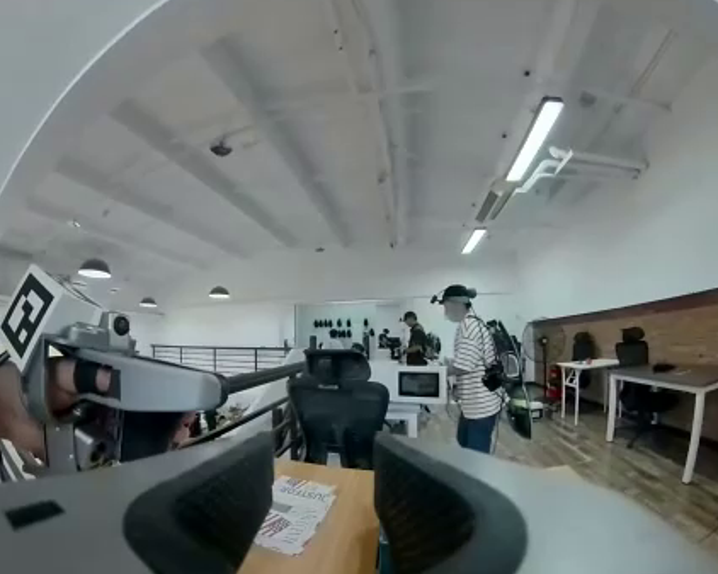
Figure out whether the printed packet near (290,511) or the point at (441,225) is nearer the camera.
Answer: The printed packet near (290,511)
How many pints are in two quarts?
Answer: Four pints
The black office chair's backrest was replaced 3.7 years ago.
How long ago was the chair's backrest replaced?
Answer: 3.7 years ago
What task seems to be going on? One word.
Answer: Grasping
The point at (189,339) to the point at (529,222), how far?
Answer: 753 centimetres
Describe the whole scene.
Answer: A gripper's two dark jaws point at a printed packet on a wooden surface in a bright, open office-like room. Beyond it are a black office chair, a white microwave and a person in a striped shirt wearing a cap and a backpack. Desks and chairs stand on the right, under a white ceiling with strip lights.
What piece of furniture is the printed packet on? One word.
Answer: Table
